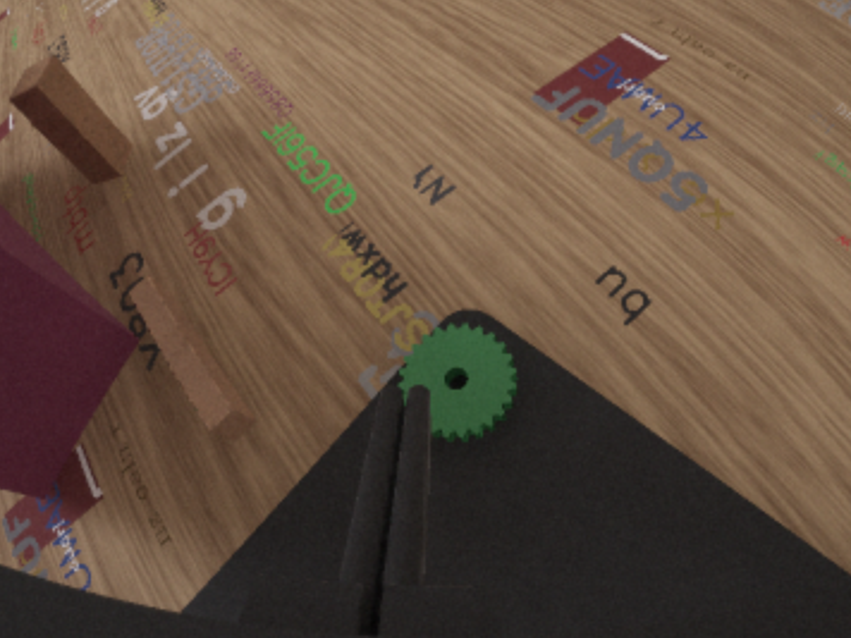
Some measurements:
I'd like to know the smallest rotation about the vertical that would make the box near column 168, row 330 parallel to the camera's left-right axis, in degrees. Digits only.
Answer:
48
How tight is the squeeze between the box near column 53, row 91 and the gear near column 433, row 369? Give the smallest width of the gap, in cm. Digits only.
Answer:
20.9
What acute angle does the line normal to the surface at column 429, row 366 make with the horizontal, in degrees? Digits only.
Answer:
90
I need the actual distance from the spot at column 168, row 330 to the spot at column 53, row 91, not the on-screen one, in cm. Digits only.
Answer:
14.5
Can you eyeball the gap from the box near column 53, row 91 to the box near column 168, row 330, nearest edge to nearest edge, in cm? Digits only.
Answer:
9.8
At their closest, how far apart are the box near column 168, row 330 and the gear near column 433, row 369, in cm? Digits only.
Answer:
5.8
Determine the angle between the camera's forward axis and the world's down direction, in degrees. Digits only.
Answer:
26
